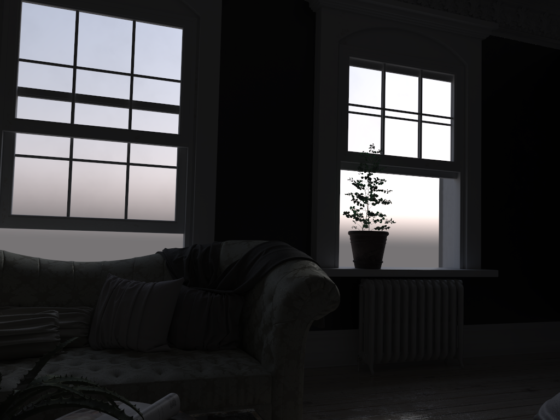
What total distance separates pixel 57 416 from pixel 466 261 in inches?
157

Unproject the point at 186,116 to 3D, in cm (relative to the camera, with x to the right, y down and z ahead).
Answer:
(-78, -86, 403)

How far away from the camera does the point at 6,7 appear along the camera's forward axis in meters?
3.61

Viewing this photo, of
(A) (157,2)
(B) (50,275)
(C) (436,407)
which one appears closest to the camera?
(B) (50,275)

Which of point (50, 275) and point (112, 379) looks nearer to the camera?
point (112, 379)

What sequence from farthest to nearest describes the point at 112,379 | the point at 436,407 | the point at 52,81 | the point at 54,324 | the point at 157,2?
1. the point at 157,2
2. the point at 52,81
3. the point at 436,407
4. the point at 54,324
5. the point at 112,379

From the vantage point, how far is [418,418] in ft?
10.4

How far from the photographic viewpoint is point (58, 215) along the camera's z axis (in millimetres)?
3751

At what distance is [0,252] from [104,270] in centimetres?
65

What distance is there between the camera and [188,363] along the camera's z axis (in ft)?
8.67

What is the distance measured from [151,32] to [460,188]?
330 cm

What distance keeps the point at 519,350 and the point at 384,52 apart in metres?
3.45

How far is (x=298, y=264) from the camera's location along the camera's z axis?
293cm

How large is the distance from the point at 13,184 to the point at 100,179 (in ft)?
2.02

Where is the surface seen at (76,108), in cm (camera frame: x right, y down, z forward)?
(-158, -87, 378)

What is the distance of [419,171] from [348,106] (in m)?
1.00

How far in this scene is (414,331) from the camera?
4.38 m

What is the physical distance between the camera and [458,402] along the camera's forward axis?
3510 millimetres

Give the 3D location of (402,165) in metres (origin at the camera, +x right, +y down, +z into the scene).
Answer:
(1.19, -0.53, 4.73)

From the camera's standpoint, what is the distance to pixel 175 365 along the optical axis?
2.65m

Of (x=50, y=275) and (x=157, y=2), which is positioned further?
(x=157, y=2)

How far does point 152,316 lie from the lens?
292 centimetres

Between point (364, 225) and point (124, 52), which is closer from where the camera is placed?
point (124, 52)
